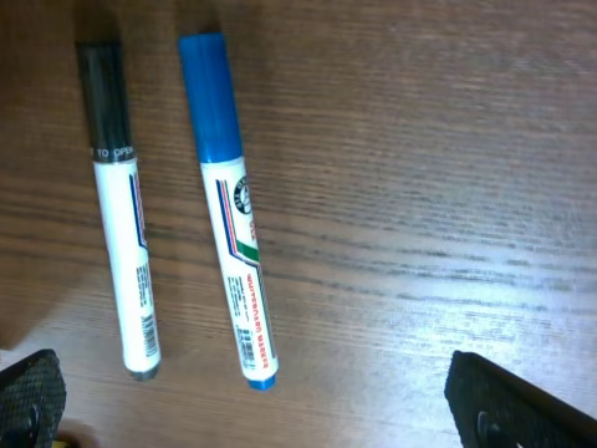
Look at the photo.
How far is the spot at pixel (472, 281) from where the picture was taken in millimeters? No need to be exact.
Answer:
161
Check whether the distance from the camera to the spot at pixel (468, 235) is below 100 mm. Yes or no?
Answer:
no
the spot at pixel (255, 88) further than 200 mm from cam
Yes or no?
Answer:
no
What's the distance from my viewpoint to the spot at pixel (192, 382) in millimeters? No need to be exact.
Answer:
191
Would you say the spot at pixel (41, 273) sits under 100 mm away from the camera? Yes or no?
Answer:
no
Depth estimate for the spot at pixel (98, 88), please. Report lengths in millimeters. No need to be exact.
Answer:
125
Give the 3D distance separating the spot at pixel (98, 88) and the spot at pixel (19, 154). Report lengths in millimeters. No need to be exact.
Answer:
54
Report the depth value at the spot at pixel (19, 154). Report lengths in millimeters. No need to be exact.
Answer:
148
